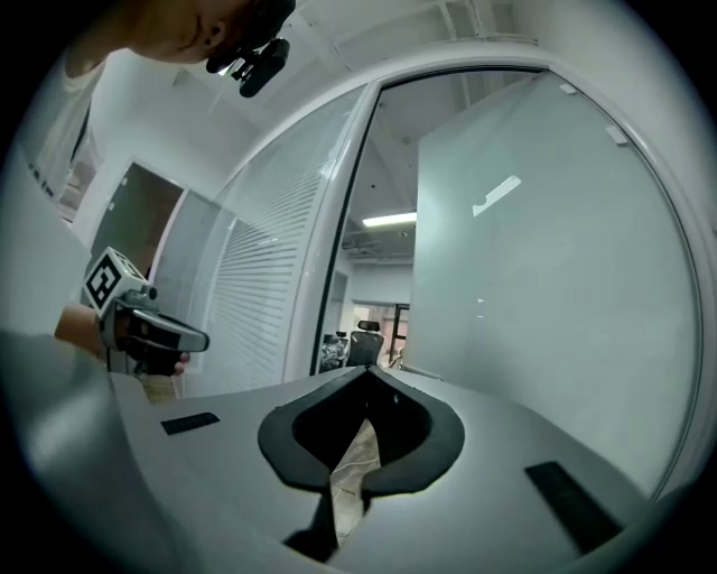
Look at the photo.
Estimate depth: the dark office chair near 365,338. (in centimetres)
195.8

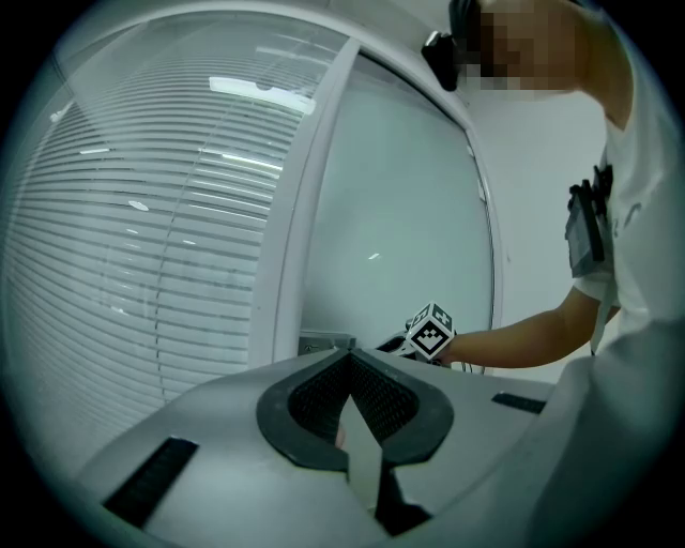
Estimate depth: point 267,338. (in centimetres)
20.8

